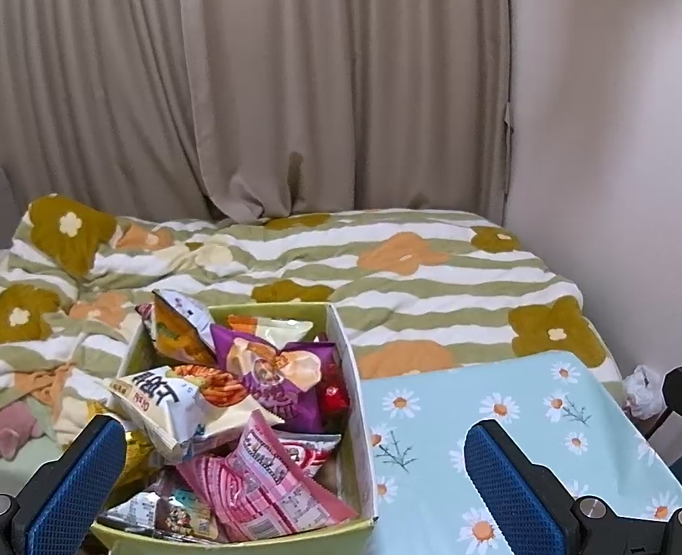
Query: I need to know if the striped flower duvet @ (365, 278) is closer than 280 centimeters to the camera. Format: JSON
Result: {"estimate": true}
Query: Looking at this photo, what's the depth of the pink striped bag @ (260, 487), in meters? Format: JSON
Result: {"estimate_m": 0.266}
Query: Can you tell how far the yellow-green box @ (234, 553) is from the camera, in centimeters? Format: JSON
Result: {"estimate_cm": 25.9}
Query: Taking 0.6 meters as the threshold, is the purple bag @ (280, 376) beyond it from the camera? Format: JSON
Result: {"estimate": false}
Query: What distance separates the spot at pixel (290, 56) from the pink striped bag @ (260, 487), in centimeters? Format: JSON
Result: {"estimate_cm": 133.7}
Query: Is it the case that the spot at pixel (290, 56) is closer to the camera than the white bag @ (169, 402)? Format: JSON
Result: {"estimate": false}
